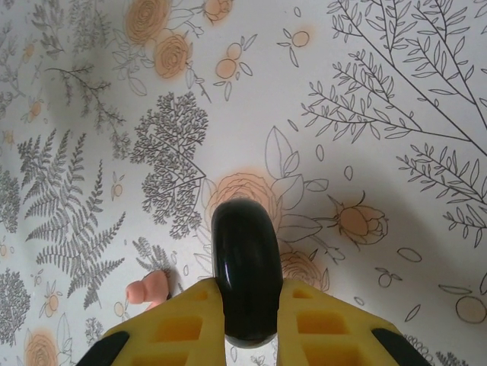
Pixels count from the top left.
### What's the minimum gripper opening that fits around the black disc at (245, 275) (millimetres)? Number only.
20

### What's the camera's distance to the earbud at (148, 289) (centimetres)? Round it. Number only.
15

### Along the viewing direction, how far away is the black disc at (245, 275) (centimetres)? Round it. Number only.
8

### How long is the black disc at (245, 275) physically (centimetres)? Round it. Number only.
4

